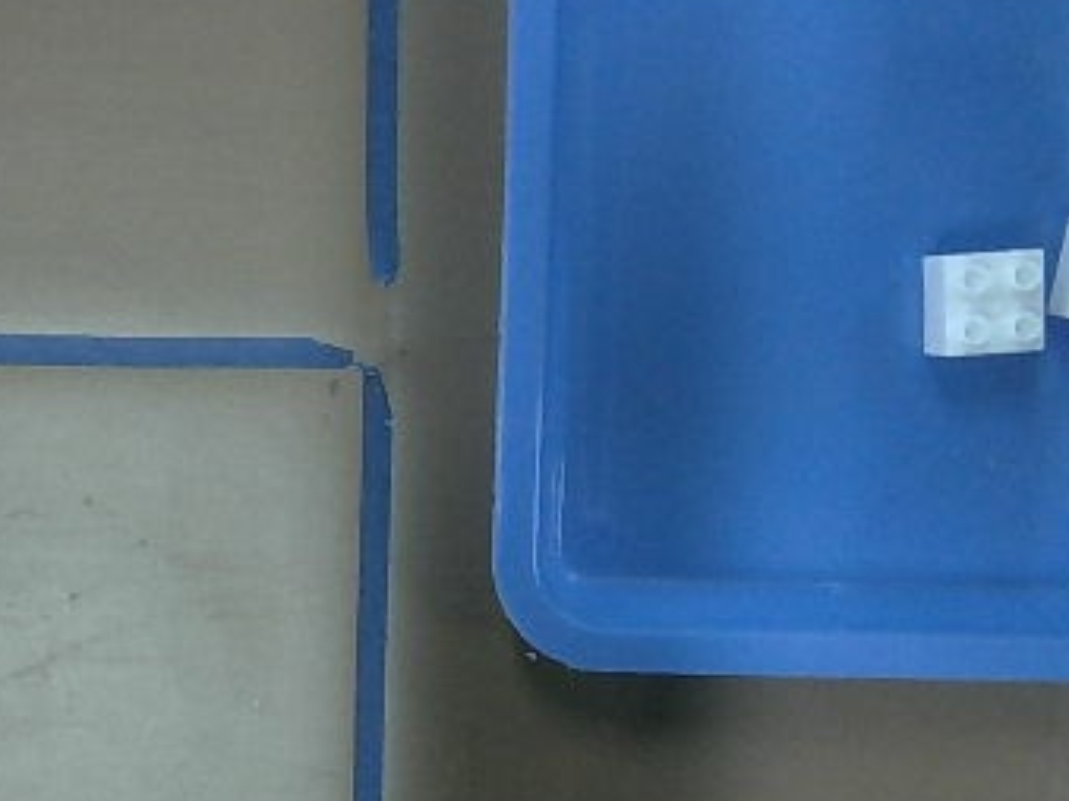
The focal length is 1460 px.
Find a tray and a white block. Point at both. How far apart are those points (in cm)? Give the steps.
Tray: at (830, 45), depth ≈ 47.5 cm
White block: at (985, 298), depth ≈ 46.6 cm
Offset in the image plane ≈ 9.5 cm
Depth offset = 47.5 − 46.6 = 0.9 cm
Total distance = √(offset in the image plane² + depth offset²) = √(9.5² + 0.9²) = 9.5 cm
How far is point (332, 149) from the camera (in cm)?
47.8
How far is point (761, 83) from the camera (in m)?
0.48
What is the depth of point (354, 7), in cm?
47.2
